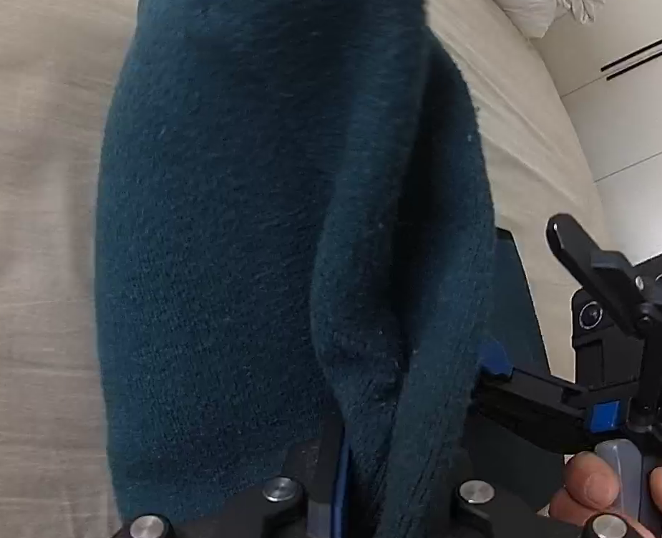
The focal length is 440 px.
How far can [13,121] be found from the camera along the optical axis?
0.501ft

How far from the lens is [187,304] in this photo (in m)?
0.126

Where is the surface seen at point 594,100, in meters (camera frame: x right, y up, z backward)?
(1.203, 0.808, -1.695)

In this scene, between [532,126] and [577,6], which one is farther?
[577,6]

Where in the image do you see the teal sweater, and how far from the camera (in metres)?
(261, 198), 0.126 metres

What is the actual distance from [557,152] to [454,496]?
2.927ft

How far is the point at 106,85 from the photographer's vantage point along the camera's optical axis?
0.634ft

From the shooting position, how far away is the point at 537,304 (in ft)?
1.498

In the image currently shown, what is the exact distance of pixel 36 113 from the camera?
162mm

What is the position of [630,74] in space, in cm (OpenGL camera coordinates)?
(134.2, 92.5, -154.5)

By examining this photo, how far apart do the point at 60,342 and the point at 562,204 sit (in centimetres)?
74.5

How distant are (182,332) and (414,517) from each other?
0.279 ft

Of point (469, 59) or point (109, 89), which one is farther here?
point (469, 59)

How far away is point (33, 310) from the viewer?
137 mm

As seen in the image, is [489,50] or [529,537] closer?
[529,537]

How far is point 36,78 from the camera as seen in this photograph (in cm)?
16.7

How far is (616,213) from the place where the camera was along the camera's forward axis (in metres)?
1.561

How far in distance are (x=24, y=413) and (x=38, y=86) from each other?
148 millimetres
